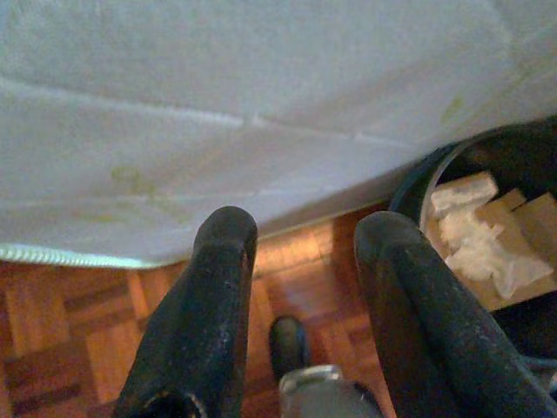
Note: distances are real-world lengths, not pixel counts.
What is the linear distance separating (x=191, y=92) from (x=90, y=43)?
0.043m

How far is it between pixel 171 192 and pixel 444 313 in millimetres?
206

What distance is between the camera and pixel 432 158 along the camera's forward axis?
1.165ft

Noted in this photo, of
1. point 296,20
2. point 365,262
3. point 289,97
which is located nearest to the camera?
point 365,262

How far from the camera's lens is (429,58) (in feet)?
0.579

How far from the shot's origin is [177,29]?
11.2cm

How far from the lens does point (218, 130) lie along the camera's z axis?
0.583 ft

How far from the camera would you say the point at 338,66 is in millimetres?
159

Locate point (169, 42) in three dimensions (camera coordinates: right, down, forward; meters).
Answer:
(-0.037, -0.055, 0.115)

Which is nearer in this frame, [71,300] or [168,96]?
[168,96]

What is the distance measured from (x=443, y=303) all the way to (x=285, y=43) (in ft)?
0.364

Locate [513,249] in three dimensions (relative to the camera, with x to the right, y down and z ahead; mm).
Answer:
(314, 57, 467)

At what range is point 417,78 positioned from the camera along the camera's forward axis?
195 millimetres

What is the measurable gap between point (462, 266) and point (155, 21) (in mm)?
462

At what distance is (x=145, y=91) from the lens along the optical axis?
13.2 cm

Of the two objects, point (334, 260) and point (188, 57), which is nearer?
point (188, 57)

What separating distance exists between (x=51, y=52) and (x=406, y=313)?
118 mm

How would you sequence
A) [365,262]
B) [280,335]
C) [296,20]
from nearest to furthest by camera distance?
[365,262] → [296,20] → [280,335]

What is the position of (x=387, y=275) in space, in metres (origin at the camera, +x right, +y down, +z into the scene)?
(0.023, 0.015, 0.075)

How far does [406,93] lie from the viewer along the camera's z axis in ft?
0.690

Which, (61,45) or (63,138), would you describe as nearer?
(61,45)

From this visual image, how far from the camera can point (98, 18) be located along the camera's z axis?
9.9cm

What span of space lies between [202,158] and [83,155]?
0.062 meters
